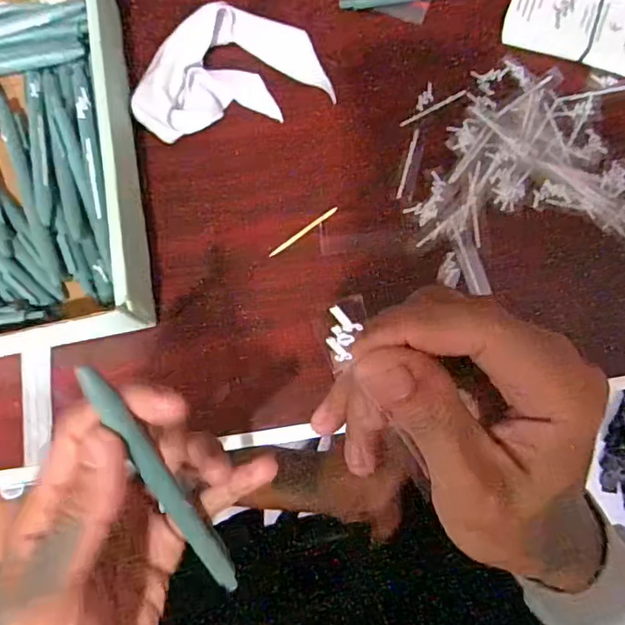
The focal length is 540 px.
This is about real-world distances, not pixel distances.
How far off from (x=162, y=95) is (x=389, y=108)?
0.528 feet

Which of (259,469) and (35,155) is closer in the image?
(259,469)

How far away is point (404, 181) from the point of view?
39.1 cm

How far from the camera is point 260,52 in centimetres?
40.7

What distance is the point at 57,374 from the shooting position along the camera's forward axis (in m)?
0.38

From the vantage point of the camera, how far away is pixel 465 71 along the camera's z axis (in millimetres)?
405

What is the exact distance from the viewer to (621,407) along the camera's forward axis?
0.96 m

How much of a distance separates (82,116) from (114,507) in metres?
0.28

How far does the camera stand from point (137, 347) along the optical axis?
38.0 centimetres

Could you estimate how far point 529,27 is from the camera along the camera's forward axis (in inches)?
15.55

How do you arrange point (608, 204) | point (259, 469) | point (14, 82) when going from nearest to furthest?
point (259, 469) < point (608, 204) < point (14, 82)

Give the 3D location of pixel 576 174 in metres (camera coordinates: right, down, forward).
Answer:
(0.190, -0.099, 0.378)

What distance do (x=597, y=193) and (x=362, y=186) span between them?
6.60 inches

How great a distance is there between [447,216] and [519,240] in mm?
54

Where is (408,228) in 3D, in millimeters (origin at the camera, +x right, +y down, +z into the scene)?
(69, -60, 384)

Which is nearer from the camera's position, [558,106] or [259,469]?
[259,469]

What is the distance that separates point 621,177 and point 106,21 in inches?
14.97

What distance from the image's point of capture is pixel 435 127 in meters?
0.40

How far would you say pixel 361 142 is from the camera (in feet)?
1.31

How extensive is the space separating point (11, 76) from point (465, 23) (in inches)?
13.26

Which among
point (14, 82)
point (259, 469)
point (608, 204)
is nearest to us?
point (259, 469)

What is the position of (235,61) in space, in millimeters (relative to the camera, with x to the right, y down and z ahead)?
(-56, -184, 407)
